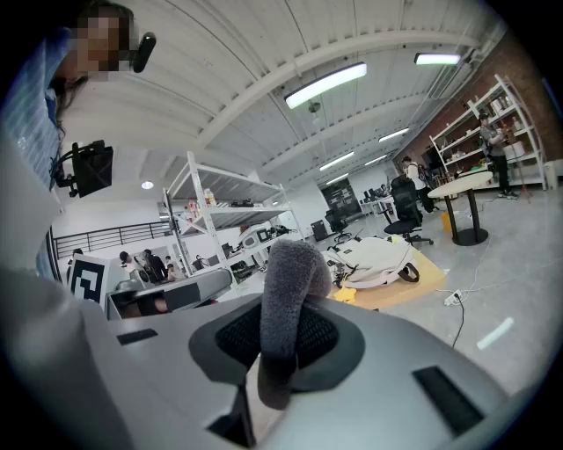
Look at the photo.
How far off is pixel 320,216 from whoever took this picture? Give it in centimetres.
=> About 576 centimeters from the camera.
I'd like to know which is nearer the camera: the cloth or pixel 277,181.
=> the cloth
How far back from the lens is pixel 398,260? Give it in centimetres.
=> It's about 39 centimeters away.
